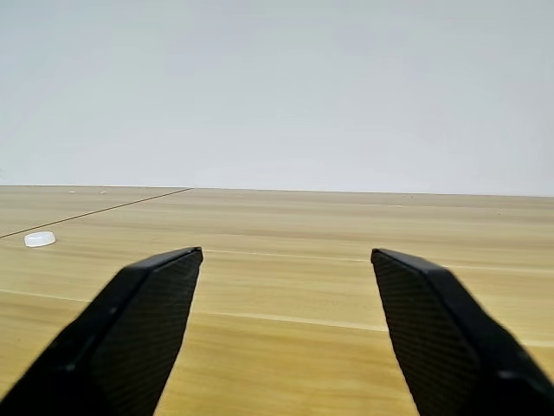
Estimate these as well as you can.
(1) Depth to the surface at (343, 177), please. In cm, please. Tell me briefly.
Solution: The surface at (343, 177) sits about 57.5 cm away.
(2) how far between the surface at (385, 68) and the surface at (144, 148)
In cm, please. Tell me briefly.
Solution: Just about 54.7 cm.
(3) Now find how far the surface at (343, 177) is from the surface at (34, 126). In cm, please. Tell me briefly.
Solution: About 75.4 cm apart.
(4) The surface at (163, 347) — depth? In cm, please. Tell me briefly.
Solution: Around 7.2 cm.
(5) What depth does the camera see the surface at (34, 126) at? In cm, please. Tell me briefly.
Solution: It's 63.3 cm away.
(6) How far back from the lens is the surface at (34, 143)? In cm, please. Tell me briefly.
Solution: It's 64.9 cm away.
